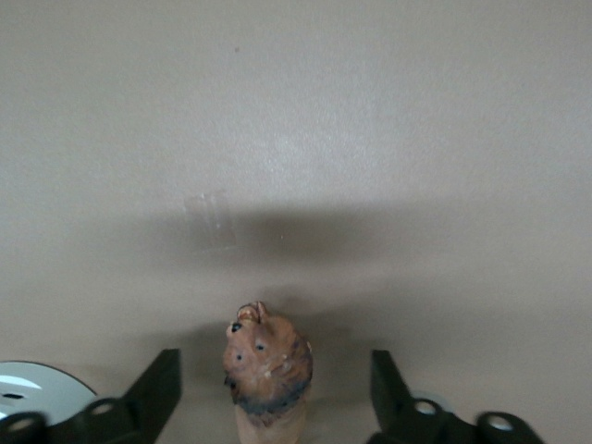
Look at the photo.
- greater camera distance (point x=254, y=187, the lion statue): point x=254, y=187
